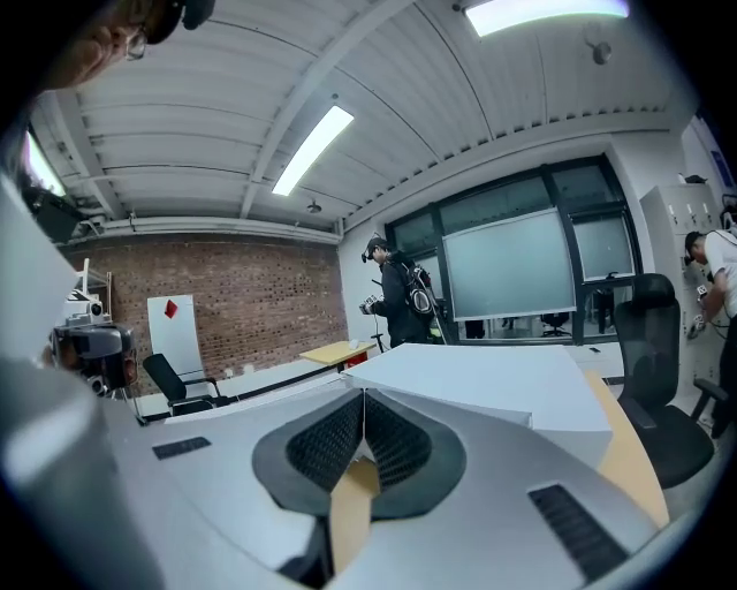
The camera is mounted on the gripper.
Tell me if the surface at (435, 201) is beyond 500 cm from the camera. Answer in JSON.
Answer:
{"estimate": false}
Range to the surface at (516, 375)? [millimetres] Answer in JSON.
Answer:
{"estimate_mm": 229}
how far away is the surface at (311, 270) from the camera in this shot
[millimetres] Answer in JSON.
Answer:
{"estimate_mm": 3278}
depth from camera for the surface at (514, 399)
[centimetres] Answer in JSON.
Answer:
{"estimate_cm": 17.5}
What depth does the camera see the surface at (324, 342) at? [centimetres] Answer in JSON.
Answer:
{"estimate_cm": 333.0}
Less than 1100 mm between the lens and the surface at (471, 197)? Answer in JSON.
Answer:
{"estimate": false}
